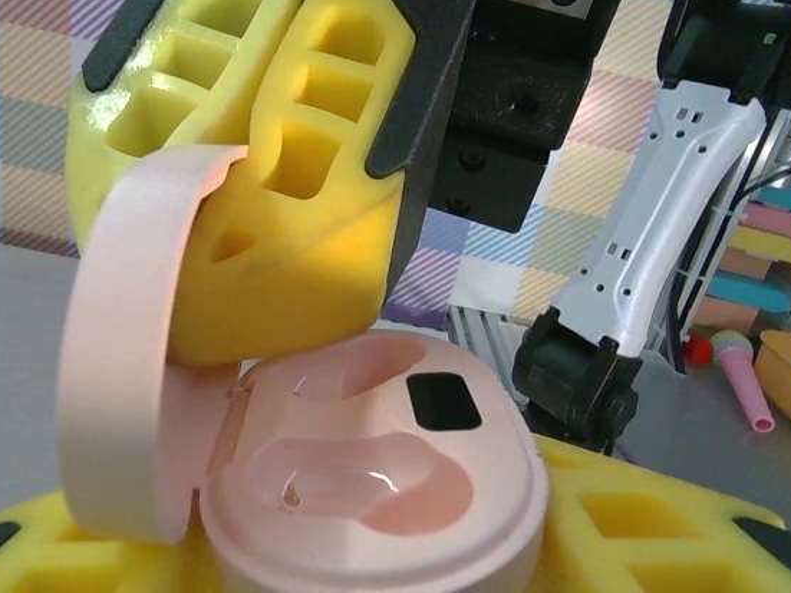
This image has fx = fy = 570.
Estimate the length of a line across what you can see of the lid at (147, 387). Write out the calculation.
Real size ≈ 3.8 cm
Endpoints: (140, 539), (158, 151)
Size in the image = √((158 - 140)² + (539 - 151)²) = 388 px
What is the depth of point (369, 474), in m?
0.063
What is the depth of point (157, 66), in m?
0.085
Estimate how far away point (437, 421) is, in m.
0.067
